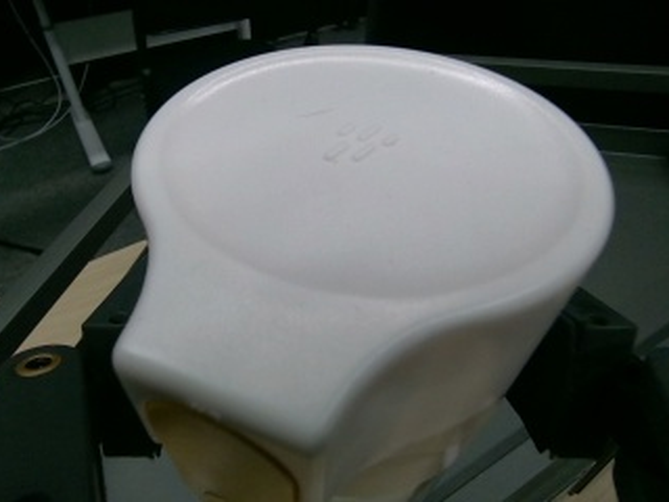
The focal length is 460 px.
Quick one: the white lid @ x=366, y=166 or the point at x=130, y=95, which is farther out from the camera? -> The point at x=130, y=95 is the farther one.
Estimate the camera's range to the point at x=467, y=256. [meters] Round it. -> I'd say 0.06 m.
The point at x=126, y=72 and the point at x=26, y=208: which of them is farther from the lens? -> The farther one is the point at x=126, y=72.
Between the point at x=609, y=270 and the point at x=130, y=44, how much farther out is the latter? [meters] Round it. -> That's about 1.76 m.
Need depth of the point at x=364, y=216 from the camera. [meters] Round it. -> Maybe 0.07 m.
